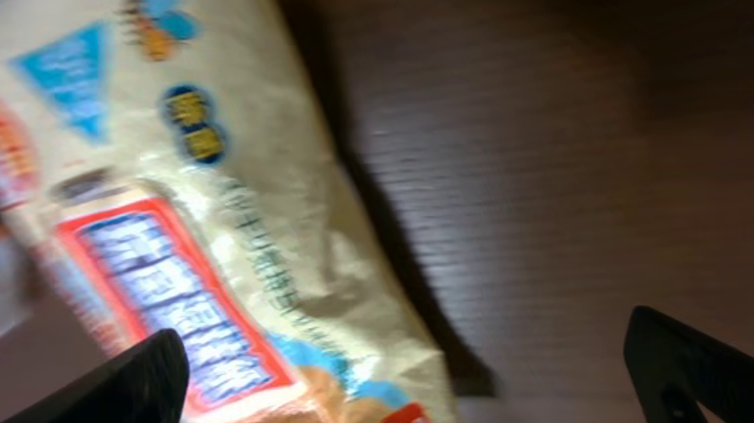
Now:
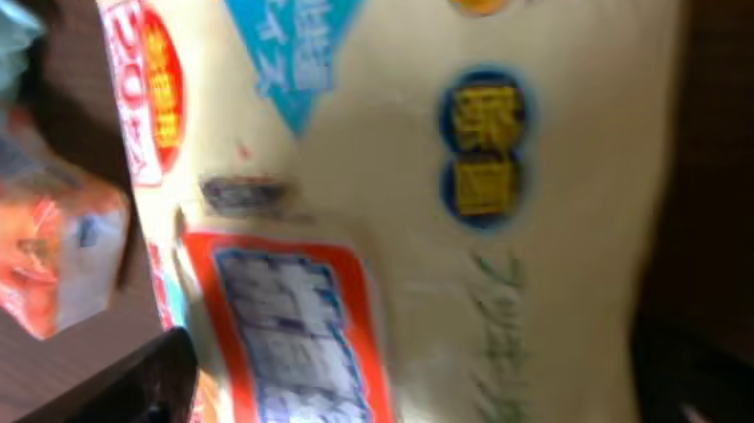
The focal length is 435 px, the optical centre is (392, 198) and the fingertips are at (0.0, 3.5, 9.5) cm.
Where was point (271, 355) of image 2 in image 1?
[139, 287]
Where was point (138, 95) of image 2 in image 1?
out of view
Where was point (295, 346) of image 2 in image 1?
[152, 273]
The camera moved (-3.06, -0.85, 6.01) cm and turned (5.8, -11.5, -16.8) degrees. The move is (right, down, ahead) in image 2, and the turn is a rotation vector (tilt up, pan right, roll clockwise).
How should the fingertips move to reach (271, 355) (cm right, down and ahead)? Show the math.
In image 1: (139, 287)
Lens distortion: small
With the camera's turn undone = (139, 287) rotated by (-5.8, 11.5, 16.8) degrees = (222, 263)
Parallax in y = 263 - 355 = -92 px
Pixels from centre = 263 - 198 = 65 px
Depth = (focal length * move down - pixels from centre * move ahead) / parallax = (435 * (-0.85) - 65 * 6.01) / (-92) = (-369.75 - 390.65) / (-92) = -760.4 / (-92) = 8.3 cm
Right of the camera = (x - centre x) * depth / focal length = (271 - 392) * 8.3 / 435 = -2.3 cm
Down from the camera = (y - centre y) * depth / focal length = (355 - 198) * 8.3 / 435 = 3.0 cm
Offset = (right, down, depth) - fingertips = (-2.3, 3.0, 8.3) - (0.0, 3.5, 9.5) = (-2.3, -0.5, -1.2) cm
Would the fingertips close on that exact spot? maybe
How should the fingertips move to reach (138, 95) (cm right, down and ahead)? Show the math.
In image 1: out of view, so can't triangulate
Depth ≈ 9.2 cm
Right of the camera = (x - centre x) * depth / focal length = (138 - 392) * 9.2 / 435 = -5.4 cm
Down from the camera = (y - centre y) * depth / focal length = (95 - 198) * 9.2 / 435 = -2.2 cm
Offset = (right, down, depth) - fingertips = (-5.4, -2.2, 9.2) - (0.0, 3.5, 9.5) = (-5.4, -5.7, -0.3) cm
Would the fingertips close on that exact spot? no
